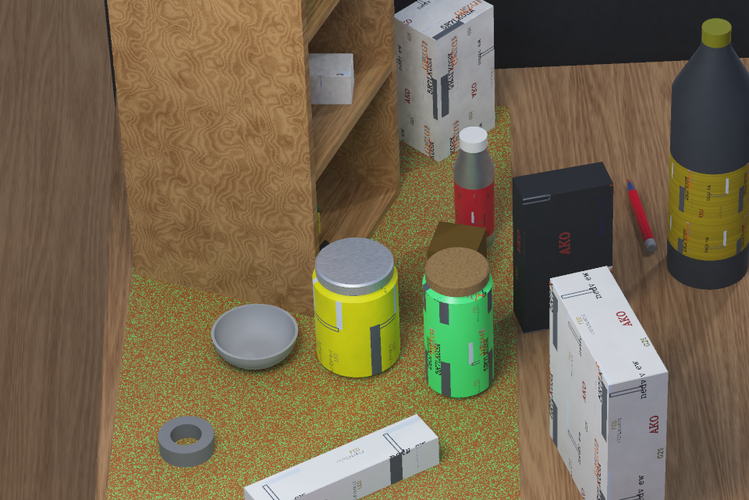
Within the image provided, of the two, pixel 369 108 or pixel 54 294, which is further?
pixel 54 294

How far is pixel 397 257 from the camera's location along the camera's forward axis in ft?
11.730

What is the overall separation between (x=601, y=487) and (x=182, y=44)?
0.621 meters

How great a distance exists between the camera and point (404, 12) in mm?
3643

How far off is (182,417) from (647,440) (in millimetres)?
500

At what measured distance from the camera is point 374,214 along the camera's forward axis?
361.7cm

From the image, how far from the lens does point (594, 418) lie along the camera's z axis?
3.163m

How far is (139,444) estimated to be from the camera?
11.001 ft

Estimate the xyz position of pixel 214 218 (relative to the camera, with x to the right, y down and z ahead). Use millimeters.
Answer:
(-169, -33, 3470)

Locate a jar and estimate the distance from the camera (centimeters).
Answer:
(458,323), 332.2 centimeters

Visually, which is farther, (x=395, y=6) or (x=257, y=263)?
(x=395, y=6)

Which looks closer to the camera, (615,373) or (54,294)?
(615,373)

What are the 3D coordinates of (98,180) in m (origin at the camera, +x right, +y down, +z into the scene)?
(-0.414, -0.104, 4.947)

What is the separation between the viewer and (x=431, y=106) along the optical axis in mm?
3663

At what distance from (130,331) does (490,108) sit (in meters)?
0.519

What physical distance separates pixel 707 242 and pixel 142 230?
1.974 feet

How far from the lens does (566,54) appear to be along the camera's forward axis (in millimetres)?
3918

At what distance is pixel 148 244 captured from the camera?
353.2 centimetres
